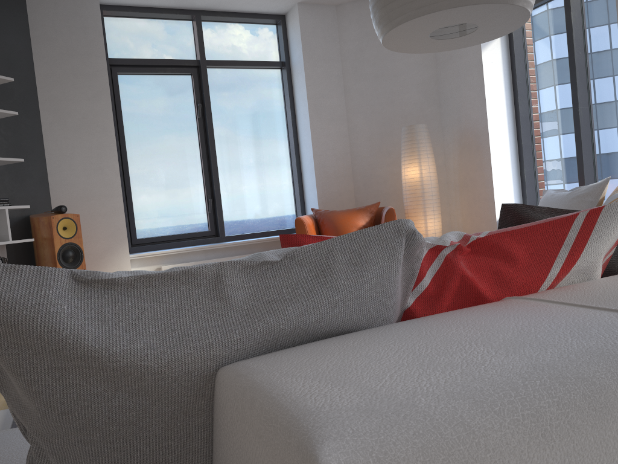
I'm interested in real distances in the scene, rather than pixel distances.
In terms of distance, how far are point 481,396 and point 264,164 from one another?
564 centimetres

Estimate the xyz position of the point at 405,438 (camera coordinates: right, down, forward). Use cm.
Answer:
(6, 13, 35)

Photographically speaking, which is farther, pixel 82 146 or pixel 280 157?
pixel 280 157

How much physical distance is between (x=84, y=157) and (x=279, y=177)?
2.09 m

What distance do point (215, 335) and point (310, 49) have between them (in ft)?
18.0

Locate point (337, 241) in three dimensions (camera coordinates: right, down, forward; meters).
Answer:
(0.03, 0.01, 0.64)

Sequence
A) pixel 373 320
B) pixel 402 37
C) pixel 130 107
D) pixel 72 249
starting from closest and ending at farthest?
pixel 373 320, pixel 402 37, pixel 72 249, pixel 130 107

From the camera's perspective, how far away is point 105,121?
15.8ft

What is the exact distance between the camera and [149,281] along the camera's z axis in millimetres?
567

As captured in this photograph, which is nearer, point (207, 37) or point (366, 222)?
point (366, 222)

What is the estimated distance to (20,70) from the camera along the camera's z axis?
444 cm

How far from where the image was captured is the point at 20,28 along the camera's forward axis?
4469mm

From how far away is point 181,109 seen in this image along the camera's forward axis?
18.2 feet

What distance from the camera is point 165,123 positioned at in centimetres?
548

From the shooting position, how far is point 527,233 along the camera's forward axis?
789 millimetres

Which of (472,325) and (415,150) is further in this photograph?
(415,150)

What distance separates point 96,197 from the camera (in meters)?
4.78

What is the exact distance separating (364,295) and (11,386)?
391mm

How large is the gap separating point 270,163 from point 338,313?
17.8 feet

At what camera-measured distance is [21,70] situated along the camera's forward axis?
4447mm

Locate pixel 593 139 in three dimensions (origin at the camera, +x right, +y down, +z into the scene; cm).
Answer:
(237, -77, 446)

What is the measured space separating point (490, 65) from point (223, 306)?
494 centimetres

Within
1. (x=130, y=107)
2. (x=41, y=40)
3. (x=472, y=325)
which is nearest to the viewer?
(x=472, y=325)
